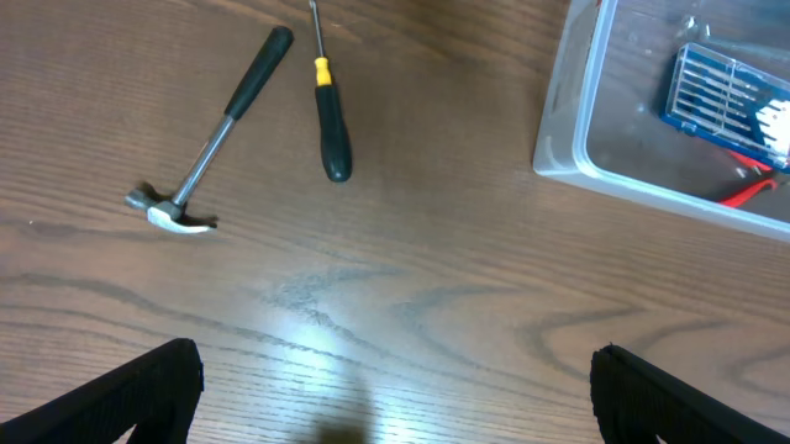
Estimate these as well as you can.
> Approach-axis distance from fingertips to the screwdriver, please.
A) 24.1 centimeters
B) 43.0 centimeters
A) 24.1 centimeters
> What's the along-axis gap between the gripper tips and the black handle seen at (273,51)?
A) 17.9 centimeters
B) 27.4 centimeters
B) 27.4 centimeters
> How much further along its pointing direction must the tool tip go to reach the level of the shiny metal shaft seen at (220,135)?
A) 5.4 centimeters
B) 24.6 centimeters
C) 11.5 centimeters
B) 24.6 centimeters
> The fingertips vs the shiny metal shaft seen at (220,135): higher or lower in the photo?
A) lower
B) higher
A) lower
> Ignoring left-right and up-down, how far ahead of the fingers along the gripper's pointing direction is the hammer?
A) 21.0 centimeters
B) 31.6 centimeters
A) 21.0 centimeters
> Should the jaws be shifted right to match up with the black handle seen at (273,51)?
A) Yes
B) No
B) No
